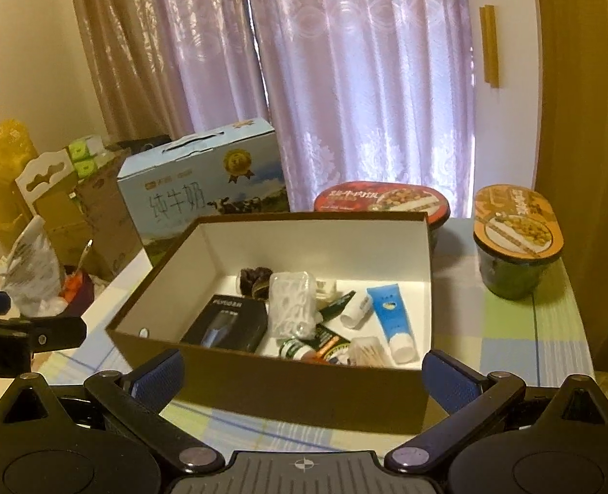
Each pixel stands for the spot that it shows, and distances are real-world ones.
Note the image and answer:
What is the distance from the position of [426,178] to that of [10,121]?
1869 mm

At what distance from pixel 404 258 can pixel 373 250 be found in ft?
0.14

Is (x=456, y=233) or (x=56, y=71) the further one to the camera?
(x=56, y=71)

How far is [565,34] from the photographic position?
376 millimetres

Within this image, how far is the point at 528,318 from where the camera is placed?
0.41 metres

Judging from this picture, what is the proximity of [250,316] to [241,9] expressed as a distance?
1.29 m

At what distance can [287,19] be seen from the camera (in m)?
1.21

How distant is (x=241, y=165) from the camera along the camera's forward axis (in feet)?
1.89

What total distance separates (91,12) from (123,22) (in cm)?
26.5

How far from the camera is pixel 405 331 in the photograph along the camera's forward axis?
403 mm

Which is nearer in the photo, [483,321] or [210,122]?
[483,321]

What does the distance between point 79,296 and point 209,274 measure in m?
0.75

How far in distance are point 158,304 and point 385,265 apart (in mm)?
314

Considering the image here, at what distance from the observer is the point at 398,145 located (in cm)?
137.0

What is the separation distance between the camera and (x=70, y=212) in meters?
1.09

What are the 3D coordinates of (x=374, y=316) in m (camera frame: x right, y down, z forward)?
(0.093, 0.091, 0.464)

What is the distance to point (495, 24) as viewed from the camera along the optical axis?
2.179 ft

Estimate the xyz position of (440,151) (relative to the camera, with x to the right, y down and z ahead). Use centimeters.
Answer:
(53.0, -37.8, 131.2)

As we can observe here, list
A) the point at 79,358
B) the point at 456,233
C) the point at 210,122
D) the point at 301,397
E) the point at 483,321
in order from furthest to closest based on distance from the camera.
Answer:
the point at 210,122
the point at 456,233
the point at 79,358
the point at 483,321
the point at 301,397

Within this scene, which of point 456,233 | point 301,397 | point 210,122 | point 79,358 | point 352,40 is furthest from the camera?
point 210,122

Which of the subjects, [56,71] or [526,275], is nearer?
[526,275]

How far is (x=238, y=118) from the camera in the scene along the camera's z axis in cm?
148.2

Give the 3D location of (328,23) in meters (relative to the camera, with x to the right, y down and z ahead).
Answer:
(0.094, -0.866, 1.207)
